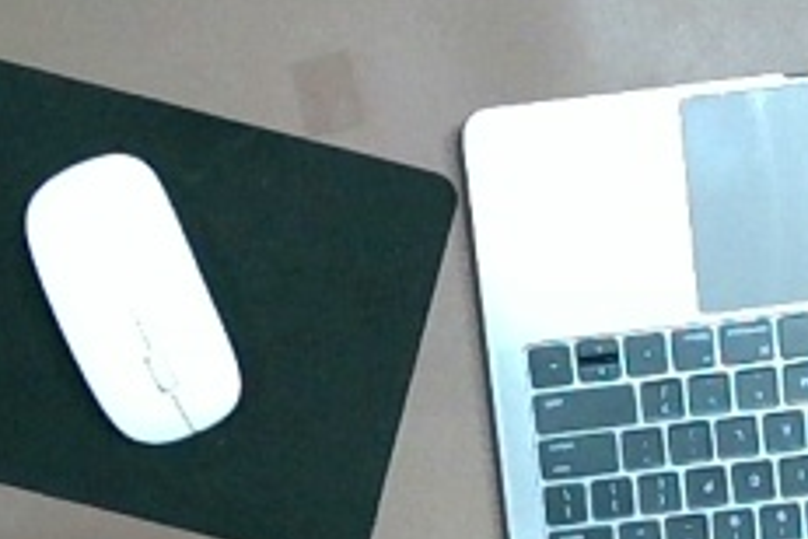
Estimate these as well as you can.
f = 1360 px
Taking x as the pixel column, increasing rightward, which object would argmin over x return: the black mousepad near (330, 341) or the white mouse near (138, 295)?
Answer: the white mouse
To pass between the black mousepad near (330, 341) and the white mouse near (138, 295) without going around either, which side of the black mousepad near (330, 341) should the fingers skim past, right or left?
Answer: left
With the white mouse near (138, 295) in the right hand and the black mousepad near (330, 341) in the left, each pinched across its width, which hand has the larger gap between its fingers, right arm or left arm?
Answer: left arm
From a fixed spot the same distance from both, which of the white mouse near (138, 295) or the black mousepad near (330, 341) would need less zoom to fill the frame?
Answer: the black mousepad
